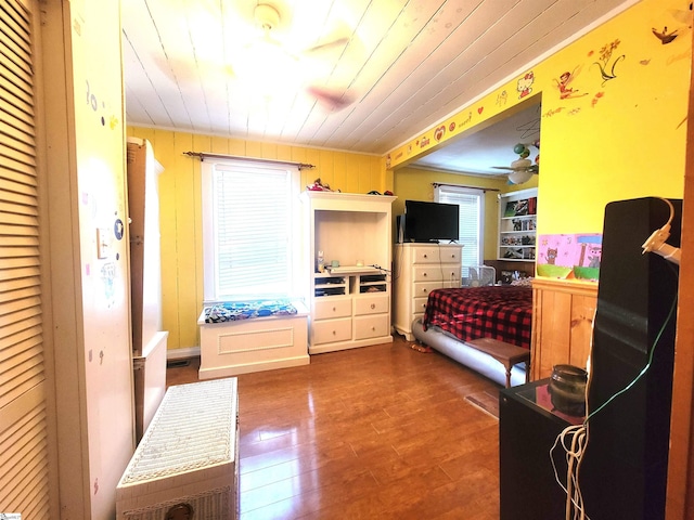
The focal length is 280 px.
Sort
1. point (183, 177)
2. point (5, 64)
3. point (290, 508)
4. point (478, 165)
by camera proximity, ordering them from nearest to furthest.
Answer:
point (5, 64) < point (290, 508) < point (183, 177) < point (478, 165)

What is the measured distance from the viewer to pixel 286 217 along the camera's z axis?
3.40 m

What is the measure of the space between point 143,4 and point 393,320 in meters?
3.61

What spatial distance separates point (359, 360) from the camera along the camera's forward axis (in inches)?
116

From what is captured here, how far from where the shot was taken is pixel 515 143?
325 cm

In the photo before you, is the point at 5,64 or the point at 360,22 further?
the point at 360,22

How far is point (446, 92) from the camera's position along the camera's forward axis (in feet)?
7.19

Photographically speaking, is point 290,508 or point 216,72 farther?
point 216,72

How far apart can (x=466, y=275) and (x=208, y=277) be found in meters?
3.74

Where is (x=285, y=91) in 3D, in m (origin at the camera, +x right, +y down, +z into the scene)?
(-0.48, -1.31, 2.18)

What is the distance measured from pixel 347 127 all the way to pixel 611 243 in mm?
2592

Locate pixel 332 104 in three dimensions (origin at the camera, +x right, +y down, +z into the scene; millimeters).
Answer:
(-126, -1335, 2395)

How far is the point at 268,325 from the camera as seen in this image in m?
2.80

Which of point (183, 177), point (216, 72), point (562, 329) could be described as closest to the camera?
point (562, 329)

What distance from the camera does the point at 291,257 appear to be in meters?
3.46

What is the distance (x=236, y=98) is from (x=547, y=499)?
9.73 feet

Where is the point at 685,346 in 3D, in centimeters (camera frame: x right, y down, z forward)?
(56, 14, 46)

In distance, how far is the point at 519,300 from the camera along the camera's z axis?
2676 millimetres

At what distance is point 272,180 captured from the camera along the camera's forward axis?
3332 mm

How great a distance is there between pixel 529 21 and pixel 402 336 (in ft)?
10.4

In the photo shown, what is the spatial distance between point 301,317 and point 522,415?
87.2 inches

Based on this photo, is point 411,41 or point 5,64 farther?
point 411,41

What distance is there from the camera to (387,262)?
3475mm
